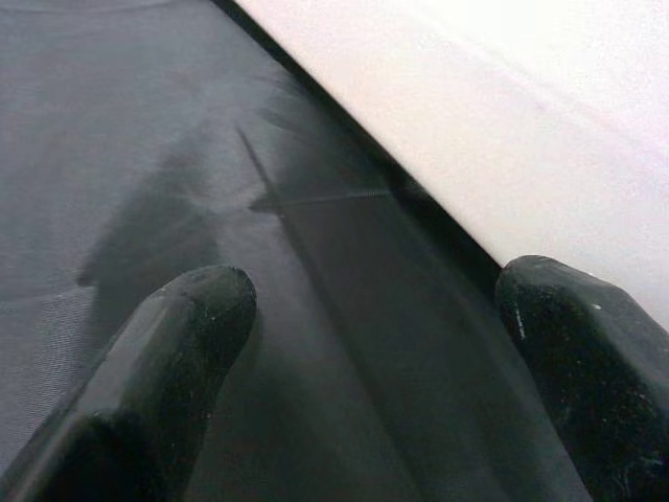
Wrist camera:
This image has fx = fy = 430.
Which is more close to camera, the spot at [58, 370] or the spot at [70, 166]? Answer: the spot at [58, 370]
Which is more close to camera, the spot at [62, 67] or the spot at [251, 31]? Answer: the spot at [62, 67]
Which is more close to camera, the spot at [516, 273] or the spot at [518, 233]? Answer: the spot at [516, 273]
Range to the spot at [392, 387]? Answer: roughly 0.112 m
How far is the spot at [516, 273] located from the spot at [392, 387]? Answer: roughly 0.045 m
